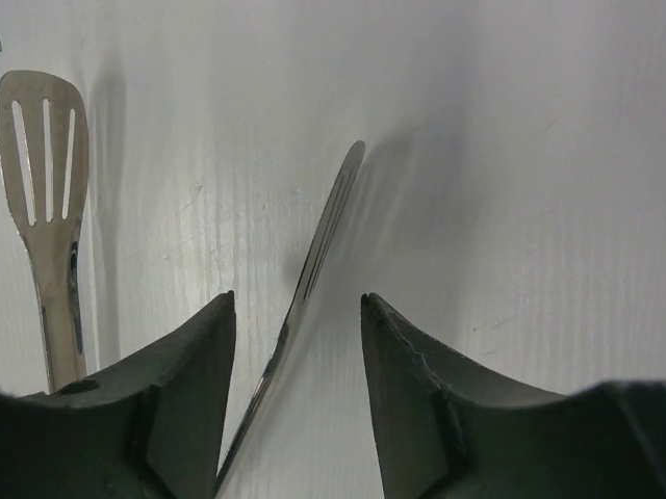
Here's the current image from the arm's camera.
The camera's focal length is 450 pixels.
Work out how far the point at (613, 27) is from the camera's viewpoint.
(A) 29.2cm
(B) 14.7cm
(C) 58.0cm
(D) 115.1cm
B
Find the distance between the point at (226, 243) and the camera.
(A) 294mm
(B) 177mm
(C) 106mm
B
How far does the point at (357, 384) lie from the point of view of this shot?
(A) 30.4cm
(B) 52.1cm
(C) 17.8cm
C
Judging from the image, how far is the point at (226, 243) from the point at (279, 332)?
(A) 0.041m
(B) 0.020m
A
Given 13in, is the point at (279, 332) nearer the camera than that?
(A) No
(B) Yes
B
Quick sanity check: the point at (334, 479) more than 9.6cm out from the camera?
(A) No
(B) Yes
B
